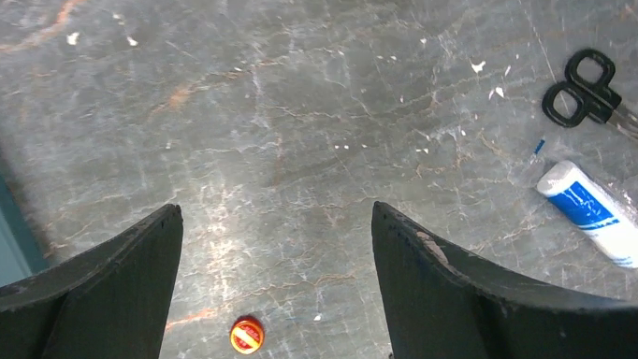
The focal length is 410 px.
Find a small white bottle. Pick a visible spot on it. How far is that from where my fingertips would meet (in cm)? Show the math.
Where the fingertips would meet: at (275, 213), depth ≈ 14.9 cm
Small white bottle: at (605, 218), depth ≈ 27.5 cm
Forward = object depth − fingertip depth = 27.5 − 14.9 = 12.6 cm
Right of the fingertips ≈ 22.6 cm
Down from the fingertips ≈ 2.0 cm
Straight-line distance = √(forward² + right² + down²) = √(12.6² + 22.6² + 2.0²) = 26.0 cm
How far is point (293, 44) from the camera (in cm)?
31.1
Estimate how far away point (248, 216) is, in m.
0.311
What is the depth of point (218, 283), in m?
0.311
